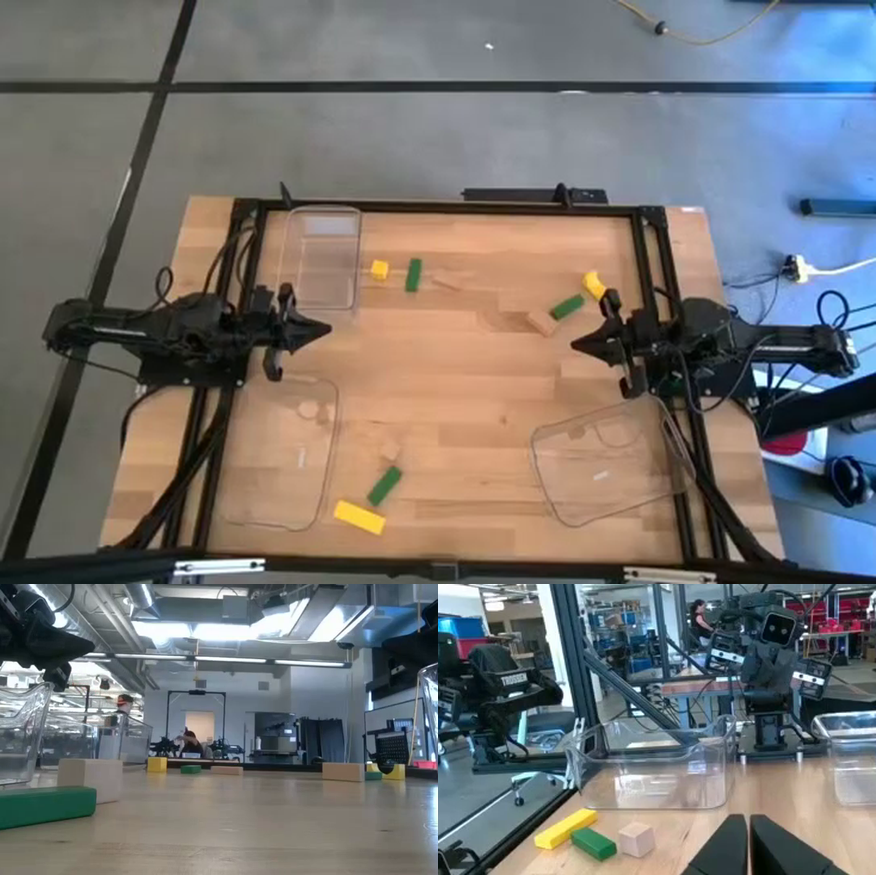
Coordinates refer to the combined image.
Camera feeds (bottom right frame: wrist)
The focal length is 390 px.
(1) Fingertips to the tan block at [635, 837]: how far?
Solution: It measures 359 millimetres.
